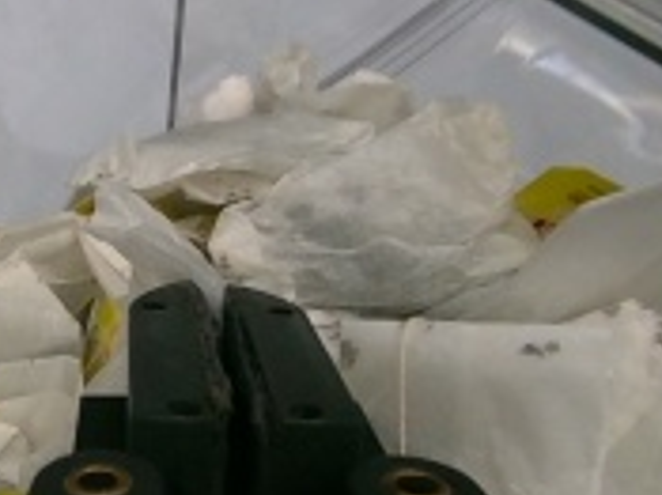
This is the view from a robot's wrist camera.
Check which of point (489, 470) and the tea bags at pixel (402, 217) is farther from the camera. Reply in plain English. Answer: Comparing point (489, 470) with the tea bags at pixel (402, 217), the object at greater depth is the tea bags at pixel (402, 217).
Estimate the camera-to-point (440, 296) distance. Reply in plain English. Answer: Point (440, 296) appears at a camera distance of 135 mm.
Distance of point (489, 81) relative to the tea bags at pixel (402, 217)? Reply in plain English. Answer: Measured in 3D, the distance from the tea bags at pixel (402, 217) to point (489, 81) is 155 mm.
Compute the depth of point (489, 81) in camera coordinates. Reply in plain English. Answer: The camera sees point (489, 81) at a depth of 290 mm.
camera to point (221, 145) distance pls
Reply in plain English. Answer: Looking through the camera, point (221, 145) is about 153 mm away.
